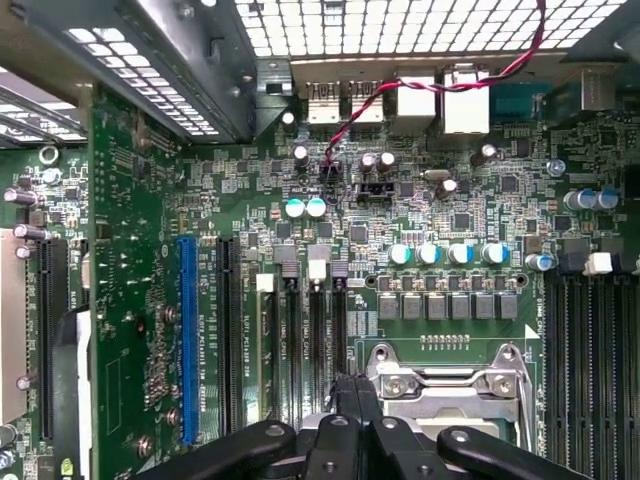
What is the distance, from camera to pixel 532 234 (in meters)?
0.174

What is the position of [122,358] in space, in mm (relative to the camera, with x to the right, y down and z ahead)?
(-60, 34, 121)

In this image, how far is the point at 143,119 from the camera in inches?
5.28

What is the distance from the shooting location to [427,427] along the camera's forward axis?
6.60 inches

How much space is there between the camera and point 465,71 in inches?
5.74

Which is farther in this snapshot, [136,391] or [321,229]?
[321,229]

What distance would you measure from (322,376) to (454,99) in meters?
0.125

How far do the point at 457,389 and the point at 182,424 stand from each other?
0.119 m

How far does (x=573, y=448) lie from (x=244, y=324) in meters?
0.154

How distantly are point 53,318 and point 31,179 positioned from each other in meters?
0.066

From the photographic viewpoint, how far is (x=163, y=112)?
0.138 m

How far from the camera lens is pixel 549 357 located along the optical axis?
172 millimetres

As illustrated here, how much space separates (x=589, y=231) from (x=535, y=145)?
0.146 ft

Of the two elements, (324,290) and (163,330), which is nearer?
(163,330)

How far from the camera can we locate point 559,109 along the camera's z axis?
0.163 metres

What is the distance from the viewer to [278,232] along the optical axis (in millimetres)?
178

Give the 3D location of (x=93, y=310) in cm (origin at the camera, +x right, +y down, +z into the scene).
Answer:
(-6.2, 1.7, 10.8)

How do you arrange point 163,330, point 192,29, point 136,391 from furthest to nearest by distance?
1. point 163,330
2. point 136,391
3. point 192,29

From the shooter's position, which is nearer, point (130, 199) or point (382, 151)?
point (130, 199)

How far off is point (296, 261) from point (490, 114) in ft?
0.344

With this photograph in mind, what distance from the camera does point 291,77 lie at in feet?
0.503

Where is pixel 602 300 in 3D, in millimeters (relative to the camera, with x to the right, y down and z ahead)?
(123, 23, 169)

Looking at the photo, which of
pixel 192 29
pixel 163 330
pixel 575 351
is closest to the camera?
pixel 192 29
